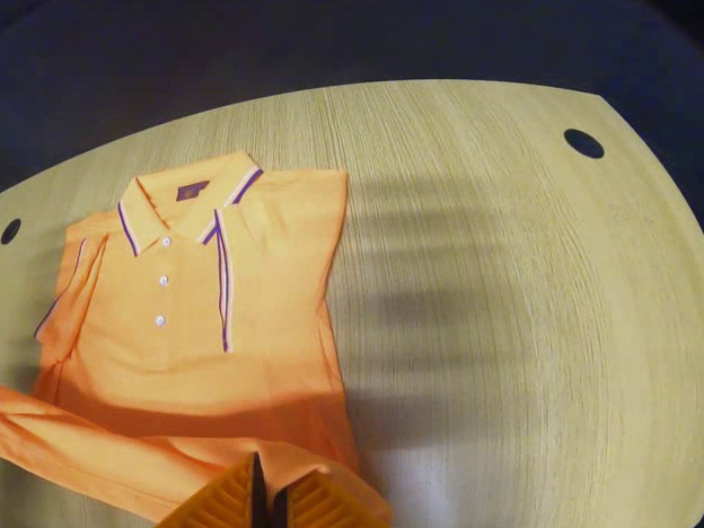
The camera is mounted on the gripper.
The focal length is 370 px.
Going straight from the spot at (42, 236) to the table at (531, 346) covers 23.0 in.
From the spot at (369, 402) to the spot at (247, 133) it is 14.2 in.
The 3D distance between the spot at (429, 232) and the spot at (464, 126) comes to 7.0 in.
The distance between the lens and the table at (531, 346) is 9.9 in.
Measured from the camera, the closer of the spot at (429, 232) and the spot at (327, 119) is the spot at (429, 232).
